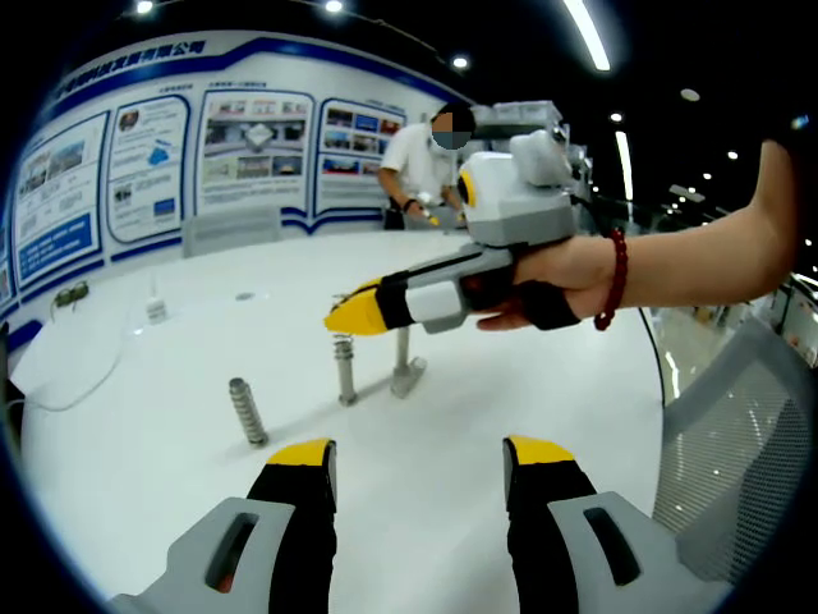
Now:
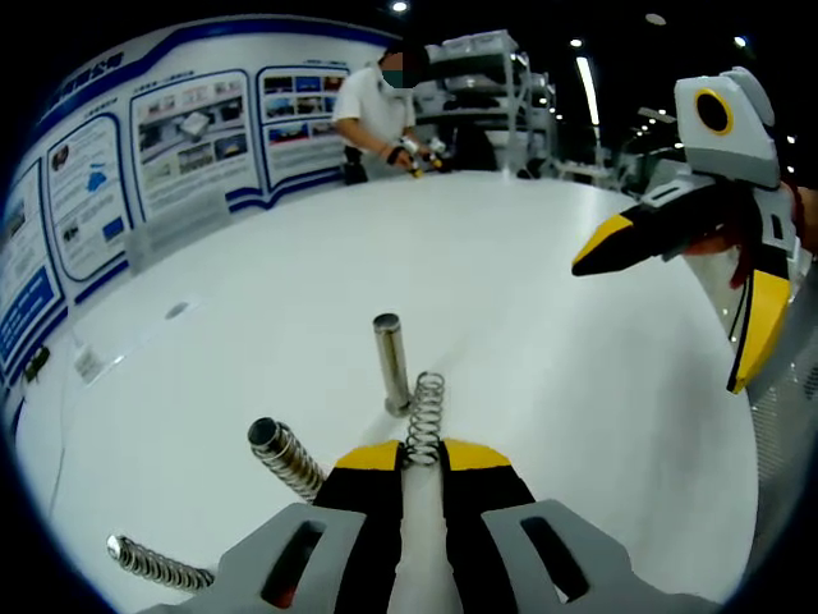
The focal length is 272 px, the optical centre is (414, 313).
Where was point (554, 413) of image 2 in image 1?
[484, 392]
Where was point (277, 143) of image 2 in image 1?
[329, 174]
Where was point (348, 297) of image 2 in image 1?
hidden
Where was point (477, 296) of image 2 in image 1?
[462, 330]
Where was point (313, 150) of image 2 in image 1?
[360, 187]
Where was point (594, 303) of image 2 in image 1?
[542, 347]
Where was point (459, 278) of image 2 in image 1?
hidden
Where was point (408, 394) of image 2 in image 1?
[406, 364]
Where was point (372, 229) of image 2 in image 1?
hidden
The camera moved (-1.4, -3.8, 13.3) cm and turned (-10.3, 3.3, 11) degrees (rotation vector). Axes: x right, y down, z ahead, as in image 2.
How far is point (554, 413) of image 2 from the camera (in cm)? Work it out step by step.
In image 1: (484, 392)
Lens distortion: too large to triangulate
Depth by eye ≈ 12.9 cm
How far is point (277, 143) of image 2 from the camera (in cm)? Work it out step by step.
In image 1: (329, 174)
Lens distortion: too large to triangulate
Depth by eye ≈ 165.2 cm
